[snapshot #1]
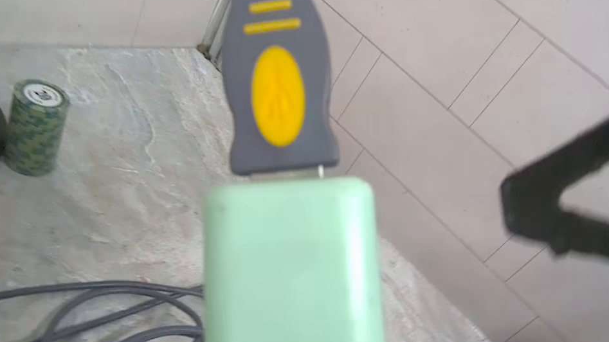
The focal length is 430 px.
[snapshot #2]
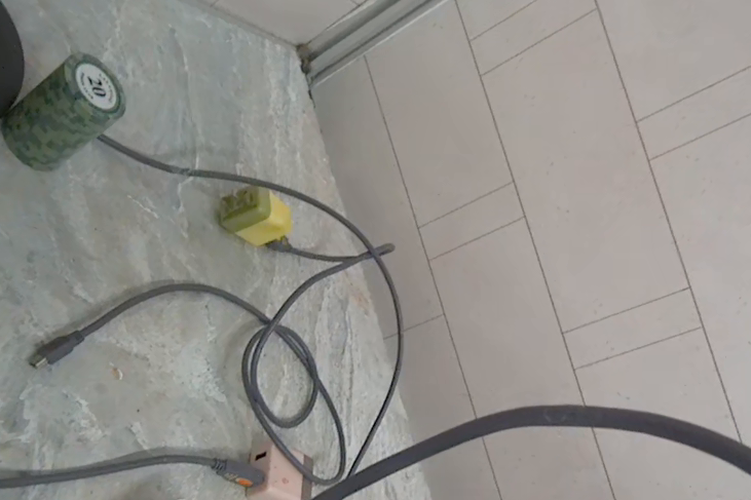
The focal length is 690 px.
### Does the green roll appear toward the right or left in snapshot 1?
left

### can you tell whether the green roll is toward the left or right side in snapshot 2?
left

